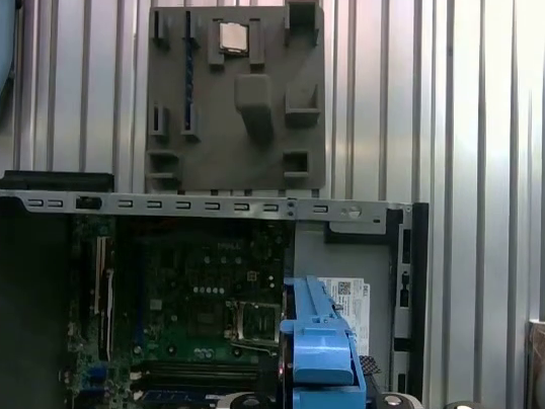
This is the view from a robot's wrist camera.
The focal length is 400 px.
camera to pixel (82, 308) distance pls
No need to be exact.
About 46 centimetres from the camera.
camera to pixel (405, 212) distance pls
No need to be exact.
About 31 centimetres from the camera.
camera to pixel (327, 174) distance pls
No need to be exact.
About 48 centimetres from the camera.
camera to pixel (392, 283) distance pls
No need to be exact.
About 31 centimetres from the camera.
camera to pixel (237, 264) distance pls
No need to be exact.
About 46 centimetres from the camera.
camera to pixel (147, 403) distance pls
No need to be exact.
About 44 centimetres from the camera.
